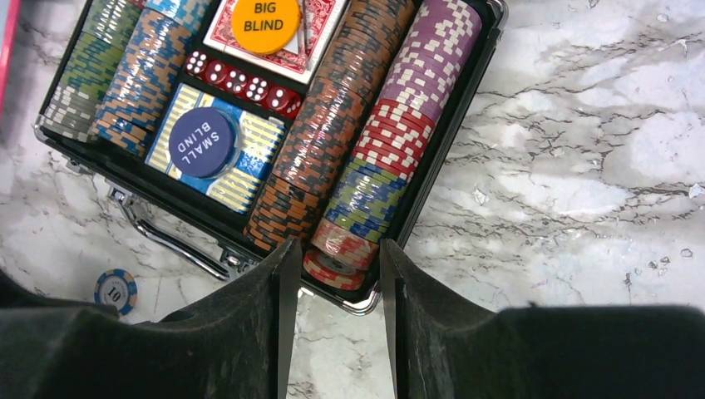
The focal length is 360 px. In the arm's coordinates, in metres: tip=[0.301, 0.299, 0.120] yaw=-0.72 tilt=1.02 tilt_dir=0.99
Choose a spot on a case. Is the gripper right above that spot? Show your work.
Case: at (140, 183)
Going straight down, the gripper lands at: (370, 247)
Offset right in the picture ≈ -0.159 m
Offset up in the picture ≈ 0.044 m
Picture right, in the arm's axes = (cos(yaw), sin(yaw)) = (cos(-0.72), sin(-0.72)) = (0.752, -0.659)
Picture up, in the arm's axes = (-sin(yaw), cos(yaw)) = (0.659, 0.752)
Move = offset right × picture right + offset up × picture up = -0.159 × (0.752, -0.659) + 0.044 × (0.659, 0.752) = (-0.091, 0.138) m
Target = tip + move = (0.301, 0.299) + (-0.091, 0.138) = (0.210, 0.437) m
Distance to move = √((-0.091)² + 0.138²) = 0.165 m
Lined up (within 0.02 m)? 0.165 ≥ 0.02, so no
